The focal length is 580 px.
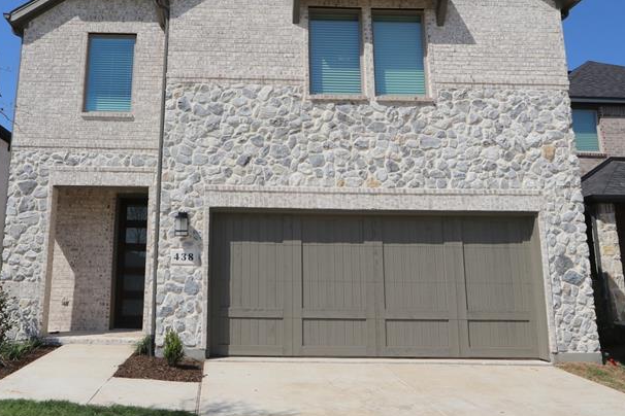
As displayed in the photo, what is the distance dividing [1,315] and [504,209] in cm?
898

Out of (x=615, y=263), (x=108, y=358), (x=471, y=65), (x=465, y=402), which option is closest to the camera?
(x=465, y=402)

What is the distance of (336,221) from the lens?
1036 cm

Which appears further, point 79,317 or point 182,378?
point 79,317

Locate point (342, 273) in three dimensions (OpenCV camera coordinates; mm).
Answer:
(490, 1107, 10257)

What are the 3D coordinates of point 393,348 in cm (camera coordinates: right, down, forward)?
(132, 234, 1026)

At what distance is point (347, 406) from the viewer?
23.4 ft

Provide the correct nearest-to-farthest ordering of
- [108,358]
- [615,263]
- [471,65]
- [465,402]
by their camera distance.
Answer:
[465,402] < [108,358] < [471,65] < [615,263]

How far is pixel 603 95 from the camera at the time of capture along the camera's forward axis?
61.1 feet

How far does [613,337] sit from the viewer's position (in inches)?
525

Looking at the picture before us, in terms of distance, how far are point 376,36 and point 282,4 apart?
1881 millimetres

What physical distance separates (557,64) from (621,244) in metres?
7.33

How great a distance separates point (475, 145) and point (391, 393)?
15.9 feet

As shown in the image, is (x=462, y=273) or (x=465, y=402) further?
(x=462, y=273)

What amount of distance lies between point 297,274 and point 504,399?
144 inches

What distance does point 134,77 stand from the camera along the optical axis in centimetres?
1106

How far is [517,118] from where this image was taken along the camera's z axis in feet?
35.3

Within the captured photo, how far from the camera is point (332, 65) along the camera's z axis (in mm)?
10599

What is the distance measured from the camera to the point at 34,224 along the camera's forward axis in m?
10.4

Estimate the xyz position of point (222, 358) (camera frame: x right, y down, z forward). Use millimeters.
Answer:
(-1520, 2488, 9710)

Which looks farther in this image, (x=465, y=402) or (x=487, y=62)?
(x=487, y=62)

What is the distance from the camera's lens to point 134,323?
1187cm

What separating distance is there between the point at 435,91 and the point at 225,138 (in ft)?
12.8
